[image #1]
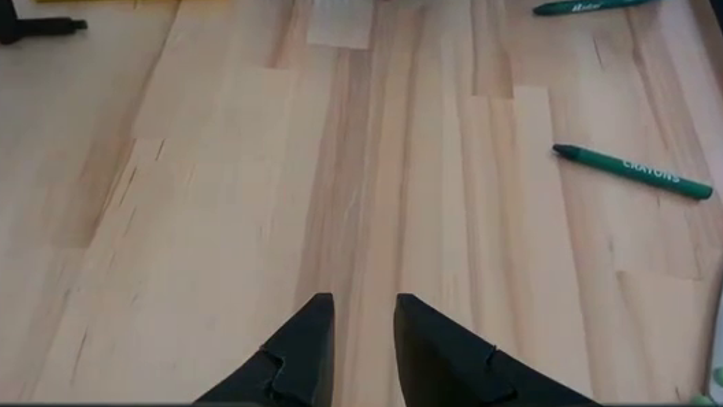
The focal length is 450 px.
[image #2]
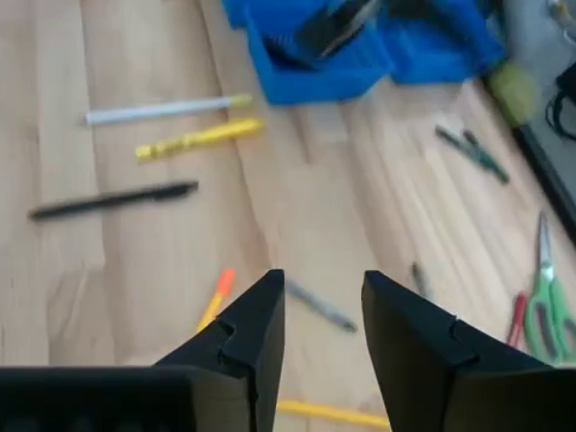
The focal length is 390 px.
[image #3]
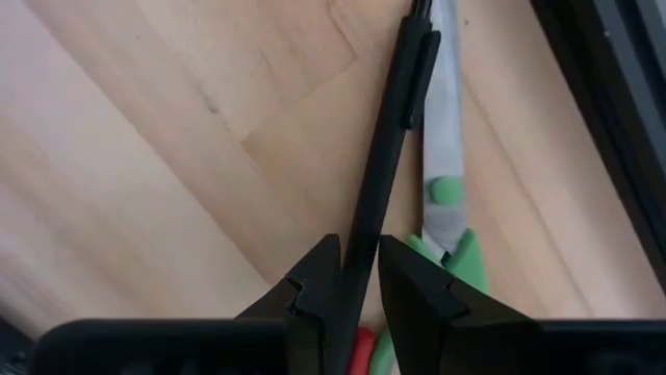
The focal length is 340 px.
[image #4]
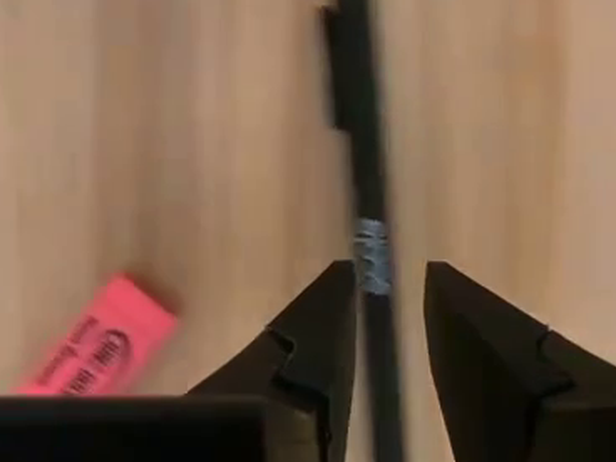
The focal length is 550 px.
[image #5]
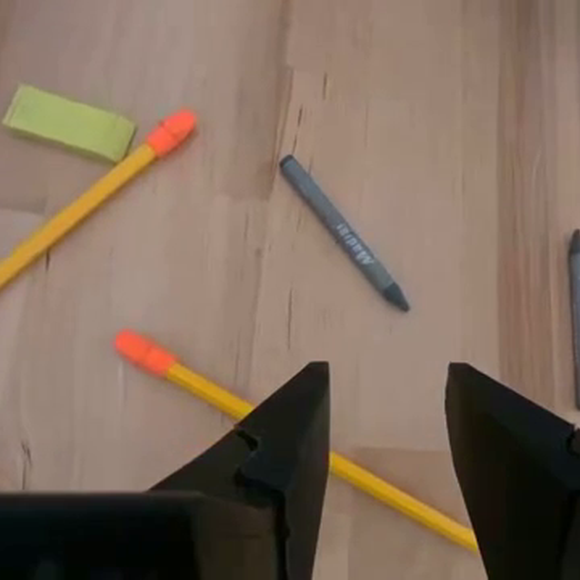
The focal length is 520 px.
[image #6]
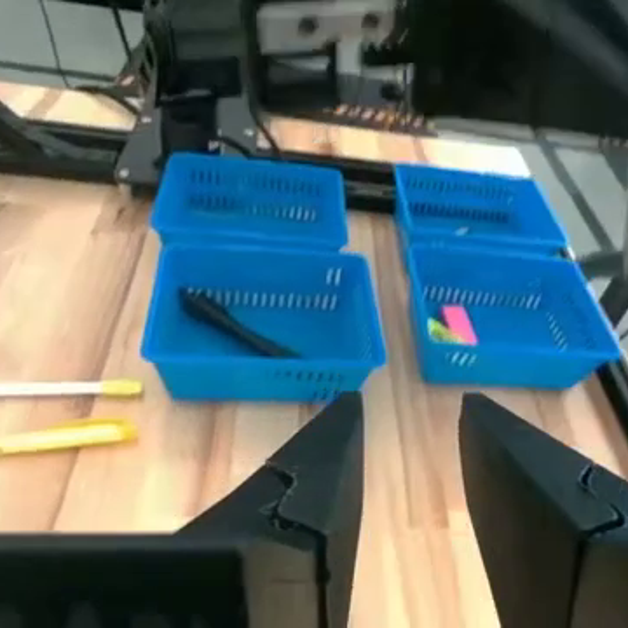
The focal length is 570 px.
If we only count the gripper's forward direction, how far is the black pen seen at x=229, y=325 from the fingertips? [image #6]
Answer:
It's 29.4 cm.
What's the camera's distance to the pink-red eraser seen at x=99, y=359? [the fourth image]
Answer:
Roughly 13.4 cm from the viewpoint.
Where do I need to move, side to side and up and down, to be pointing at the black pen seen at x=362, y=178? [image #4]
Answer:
Translate 0.6 cm left and 1.2 cm up.
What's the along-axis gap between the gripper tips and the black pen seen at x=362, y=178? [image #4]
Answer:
Approximately 3.0 cm.
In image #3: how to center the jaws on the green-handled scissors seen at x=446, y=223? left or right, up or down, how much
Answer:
It needs 2.9 cm right and 0.4 cm up.
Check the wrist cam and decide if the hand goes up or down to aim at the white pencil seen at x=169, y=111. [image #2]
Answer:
Up, in the image.
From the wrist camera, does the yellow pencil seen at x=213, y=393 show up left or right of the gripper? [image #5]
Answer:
The yellow pencil seen at x=213, y=393? left.
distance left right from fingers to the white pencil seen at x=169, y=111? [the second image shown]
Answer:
Approximately 13.9 cm left.
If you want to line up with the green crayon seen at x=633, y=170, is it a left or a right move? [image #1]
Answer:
Right, judging by the image.
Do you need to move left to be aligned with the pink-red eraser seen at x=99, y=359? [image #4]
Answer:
yes
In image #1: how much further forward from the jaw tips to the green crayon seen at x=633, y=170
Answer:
Approximately 15.7 cm.
